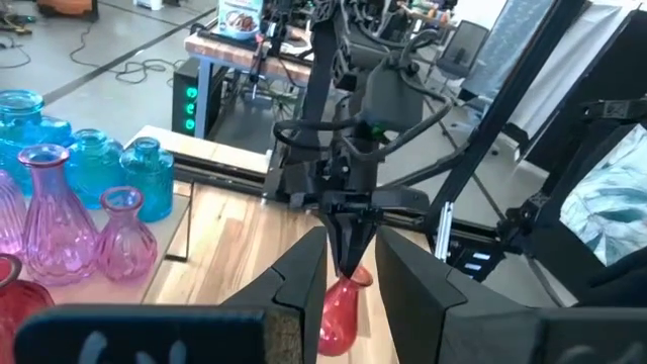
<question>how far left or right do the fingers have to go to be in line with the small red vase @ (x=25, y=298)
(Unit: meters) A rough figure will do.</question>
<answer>0.25 m left</answer>
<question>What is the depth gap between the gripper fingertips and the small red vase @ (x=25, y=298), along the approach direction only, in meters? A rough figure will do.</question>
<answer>0.11 m</answer>
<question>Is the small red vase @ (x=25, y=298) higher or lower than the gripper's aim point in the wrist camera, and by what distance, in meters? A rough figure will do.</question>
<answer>0.12 m down</answer>
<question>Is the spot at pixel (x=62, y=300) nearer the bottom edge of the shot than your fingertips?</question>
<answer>yes</answer>
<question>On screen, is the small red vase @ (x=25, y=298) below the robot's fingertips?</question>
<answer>yes</answer>
